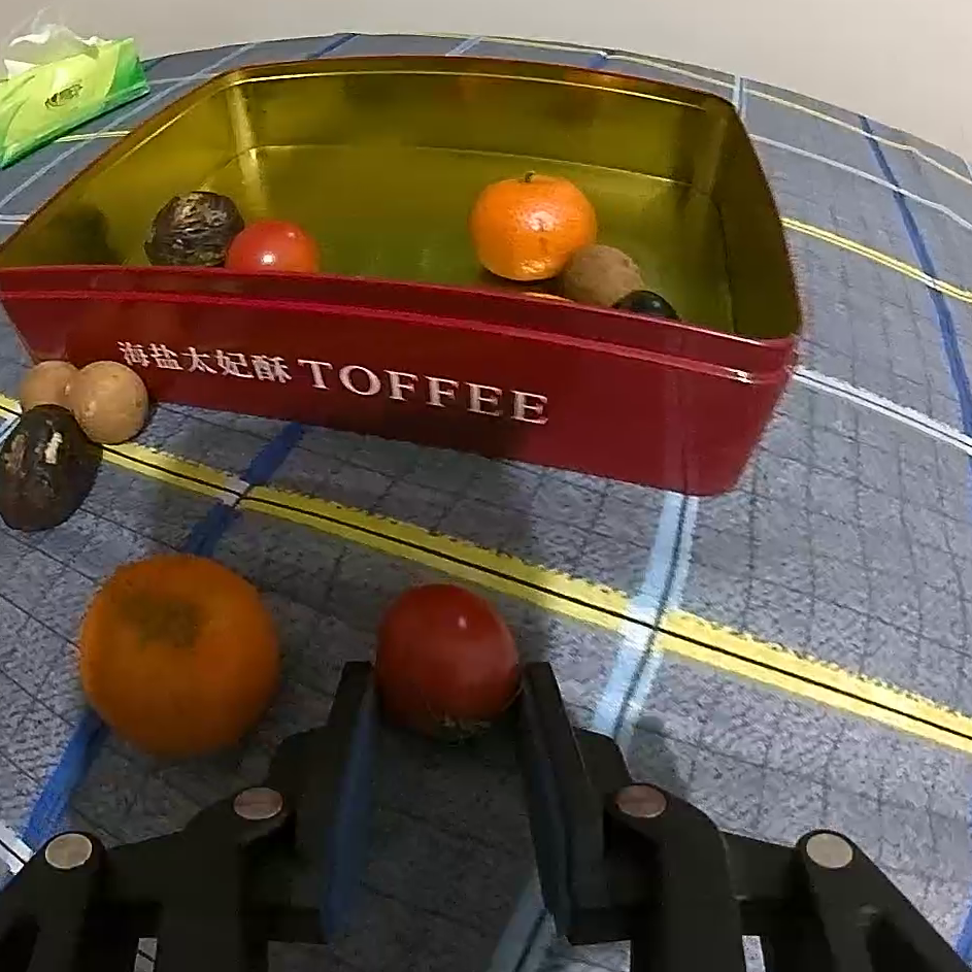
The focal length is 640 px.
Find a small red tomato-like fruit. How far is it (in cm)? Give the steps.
Location: (446, 662)
Endpoints: (438, 737), (455, 584)
Apparent span = √((455 - 438)² + (737 - 584)²) = 154 px
Real span ≈ 2.9 cm
Depth = focal length × real span / apparent span = 640 × 2.9 / 154 = 12.1 cm
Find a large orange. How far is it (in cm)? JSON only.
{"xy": [178, 651], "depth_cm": 10.4}
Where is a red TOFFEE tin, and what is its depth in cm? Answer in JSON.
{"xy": [407, 399], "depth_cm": 15.3}
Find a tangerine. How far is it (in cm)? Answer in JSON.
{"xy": [532, 226], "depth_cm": 17.8}
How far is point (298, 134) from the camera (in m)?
0.266
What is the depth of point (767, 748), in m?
0.118
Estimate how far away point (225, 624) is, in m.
0.110
